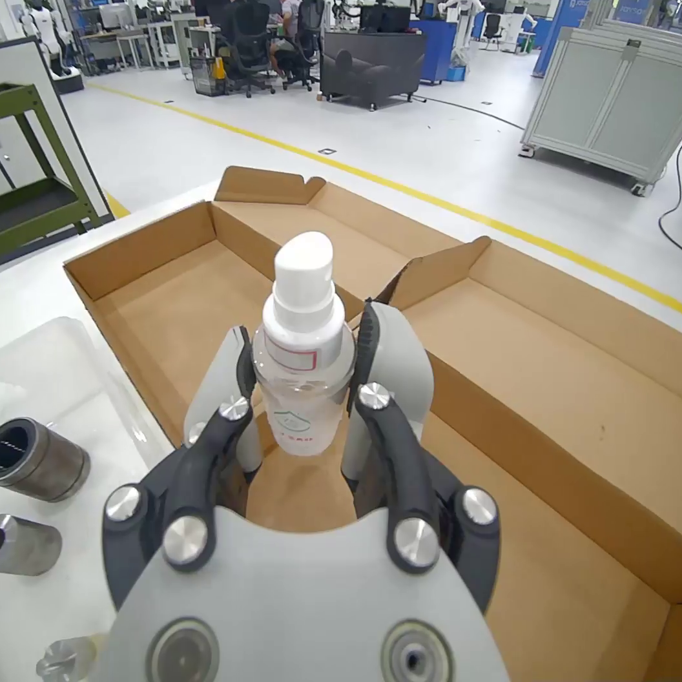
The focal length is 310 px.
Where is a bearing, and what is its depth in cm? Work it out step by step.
Position in the image: (33, 458)
Opposite edges: (22, 493), (46, 426)
Apparent size = √((46 - 22)² + (493 - 426)²) = 71 px
True size ≈ 5.4 cm
Depth = focal length × true size / apparent size = 310 × 5.4 / 71 = 23.6 cm
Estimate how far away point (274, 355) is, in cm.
10.1
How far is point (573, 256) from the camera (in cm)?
141.2
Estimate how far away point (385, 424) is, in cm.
8.2
